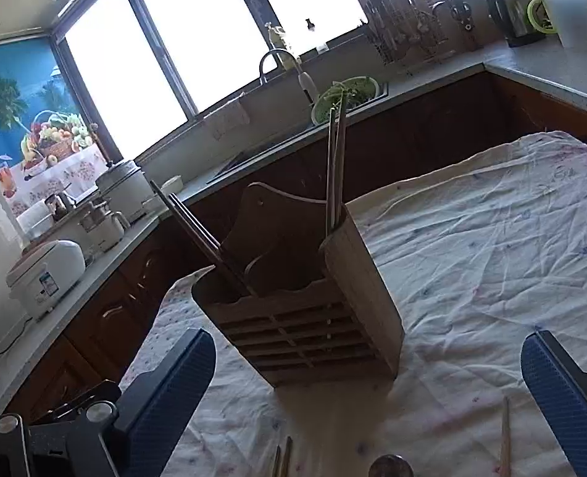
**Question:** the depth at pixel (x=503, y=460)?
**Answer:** approximately 18.4cm

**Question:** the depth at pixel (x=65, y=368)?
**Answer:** approximately 98.2cm

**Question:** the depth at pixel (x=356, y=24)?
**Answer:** approximately 166.2cm

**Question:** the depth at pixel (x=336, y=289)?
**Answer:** approximately 26.9cm

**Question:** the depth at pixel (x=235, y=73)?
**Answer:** approximately 197.0cm

